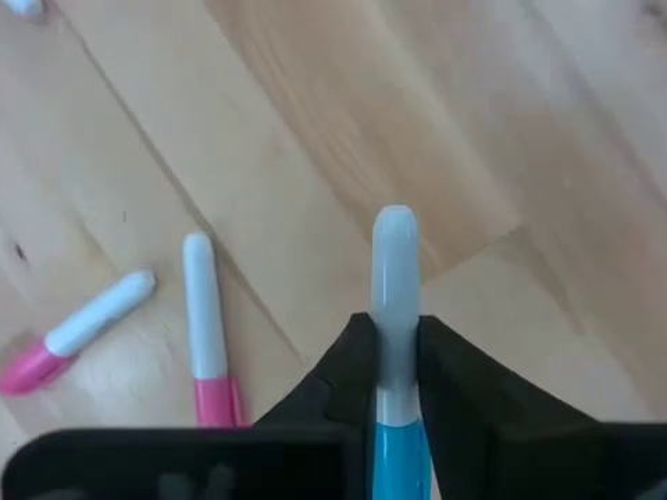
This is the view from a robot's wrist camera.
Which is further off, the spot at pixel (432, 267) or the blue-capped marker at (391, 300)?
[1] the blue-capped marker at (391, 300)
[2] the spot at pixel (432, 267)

2

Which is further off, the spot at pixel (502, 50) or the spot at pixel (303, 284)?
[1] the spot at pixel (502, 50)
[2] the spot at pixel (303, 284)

2

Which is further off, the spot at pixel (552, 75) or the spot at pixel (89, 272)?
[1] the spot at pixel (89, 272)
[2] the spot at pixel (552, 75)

1

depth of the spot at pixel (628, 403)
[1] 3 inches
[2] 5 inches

2

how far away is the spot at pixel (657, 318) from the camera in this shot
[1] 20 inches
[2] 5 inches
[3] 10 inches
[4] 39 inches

2

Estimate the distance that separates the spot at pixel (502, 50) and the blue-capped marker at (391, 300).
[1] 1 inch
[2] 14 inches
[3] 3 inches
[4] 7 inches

3

